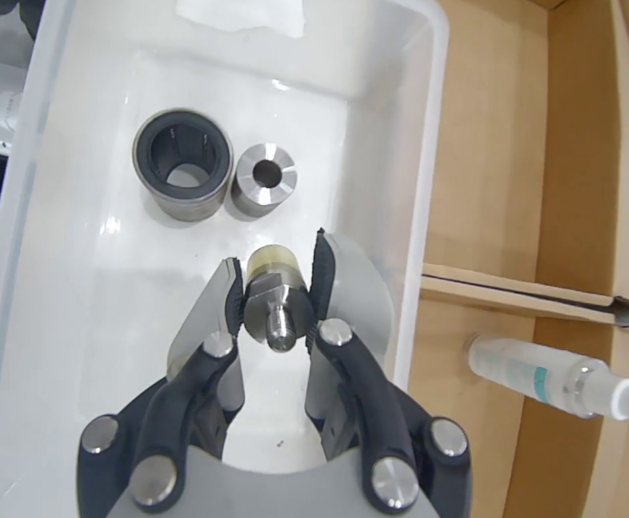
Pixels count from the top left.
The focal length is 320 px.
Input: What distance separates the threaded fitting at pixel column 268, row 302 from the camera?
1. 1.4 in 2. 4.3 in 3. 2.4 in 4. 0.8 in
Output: 2.
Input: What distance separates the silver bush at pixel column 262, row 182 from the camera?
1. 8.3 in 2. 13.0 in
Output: 1.
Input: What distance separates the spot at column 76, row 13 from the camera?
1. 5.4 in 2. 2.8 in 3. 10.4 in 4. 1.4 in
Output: 1.
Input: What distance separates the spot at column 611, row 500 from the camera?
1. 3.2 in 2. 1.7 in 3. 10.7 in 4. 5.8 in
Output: 3.
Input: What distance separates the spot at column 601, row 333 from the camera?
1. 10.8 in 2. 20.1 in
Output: 1.
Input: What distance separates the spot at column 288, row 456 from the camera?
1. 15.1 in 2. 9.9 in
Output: 2.
